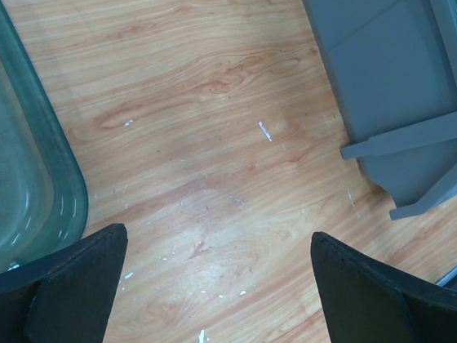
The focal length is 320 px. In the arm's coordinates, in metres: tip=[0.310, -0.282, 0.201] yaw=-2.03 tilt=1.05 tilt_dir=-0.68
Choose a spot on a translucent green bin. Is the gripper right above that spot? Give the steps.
Translucent green bin: at (2, 161)
Spot straight below the gripper: (155, 237)
Offset right in the image ≈ -0.140 m
Offset up in the image ≈ 0.064 m
Image right, in the arm's axes = (cos(yaw), sin(yaw)) = (cos(-2.03), sin(-2.03)) = (-0.443, -0.896)
Image up, in the arm's axes = (-sin(yaw), cos(yaw)) = (0.896, -0.443)
Move = offset right · image right + offset up · image up = -0.140 · (-0.443, -0.896) + 0.064 · (0.896, -0.443) = (0.119, 0.097) m
New position = tip + move = (0.310, -0.282) + (0.119, 0.097) = (0.429, -0.185) m
Distance to move = √(0.119² + 0.097²) = 0.154 m
Lined up (within 0.02 m)? 0.154 ≥ 0.02, so no
